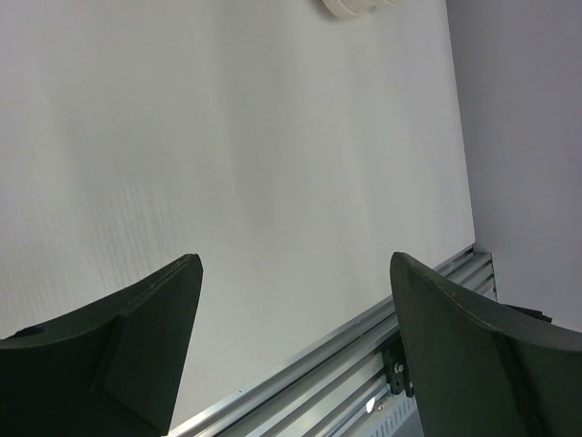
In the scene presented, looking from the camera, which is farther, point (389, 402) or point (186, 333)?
point (389, 402)

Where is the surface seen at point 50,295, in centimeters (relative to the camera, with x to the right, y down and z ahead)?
(-14.7, 4.7, 22.6)

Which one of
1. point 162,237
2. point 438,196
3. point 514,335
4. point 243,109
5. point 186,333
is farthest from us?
point 438,196

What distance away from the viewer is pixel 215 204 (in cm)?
31.1

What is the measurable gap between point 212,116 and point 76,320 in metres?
0.254

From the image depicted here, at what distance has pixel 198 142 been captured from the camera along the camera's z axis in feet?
0.989

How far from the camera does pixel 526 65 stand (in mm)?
632

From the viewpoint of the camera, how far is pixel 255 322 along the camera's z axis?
335 millimetres

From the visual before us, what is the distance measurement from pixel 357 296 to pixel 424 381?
33.8cm

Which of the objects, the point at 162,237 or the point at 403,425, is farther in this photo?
the point at 403,425

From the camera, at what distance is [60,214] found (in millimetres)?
232

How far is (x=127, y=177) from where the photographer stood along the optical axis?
26.1 cm

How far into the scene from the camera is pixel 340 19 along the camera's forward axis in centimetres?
44.0

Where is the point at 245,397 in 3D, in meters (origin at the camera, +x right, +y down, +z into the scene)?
(-0.041, 0.163, 0.340)

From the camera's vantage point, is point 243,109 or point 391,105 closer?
point 243,109

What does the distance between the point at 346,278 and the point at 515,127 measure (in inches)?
18.59

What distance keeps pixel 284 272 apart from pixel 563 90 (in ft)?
1.896

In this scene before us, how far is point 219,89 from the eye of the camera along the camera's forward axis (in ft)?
1.042

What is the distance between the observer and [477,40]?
673mm

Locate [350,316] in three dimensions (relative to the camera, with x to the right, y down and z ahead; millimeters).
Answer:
(69, 113, 432)

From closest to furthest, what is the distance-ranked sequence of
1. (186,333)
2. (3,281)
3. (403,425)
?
(186,333) < (3,281) < (403,425)

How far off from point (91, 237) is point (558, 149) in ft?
2.335

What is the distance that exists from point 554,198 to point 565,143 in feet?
0.314
